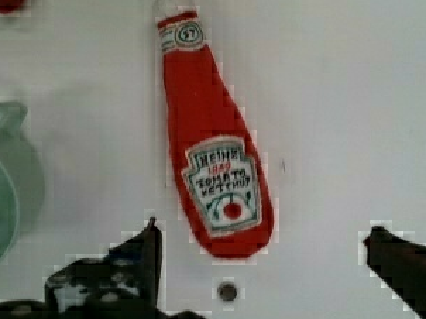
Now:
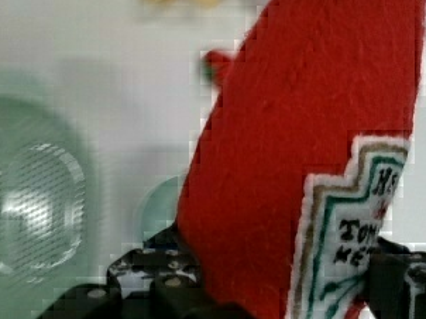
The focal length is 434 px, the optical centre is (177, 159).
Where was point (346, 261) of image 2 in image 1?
moved
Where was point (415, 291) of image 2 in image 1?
on the gripper
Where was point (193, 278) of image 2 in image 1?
on the gripper
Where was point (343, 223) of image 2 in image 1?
moved
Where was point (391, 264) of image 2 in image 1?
on the gripper
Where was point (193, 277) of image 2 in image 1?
on the gripper
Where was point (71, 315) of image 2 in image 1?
on the gripper
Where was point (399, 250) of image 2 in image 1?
on the gripper
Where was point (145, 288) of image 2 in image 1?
on the gripper
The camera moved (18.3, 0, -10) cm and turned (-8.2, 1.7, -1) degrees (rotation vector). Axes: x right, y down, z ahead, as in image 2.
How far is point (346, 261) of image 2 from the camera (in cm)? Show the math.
Match in image 1: it moved, so can't triangulate
Depth by eye: about 15.4 cm
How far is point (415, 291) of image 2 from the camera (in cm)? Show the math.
Match in image 1: it moves with the camera, so can't triangulate
Depth by eye: about 11.5 cm
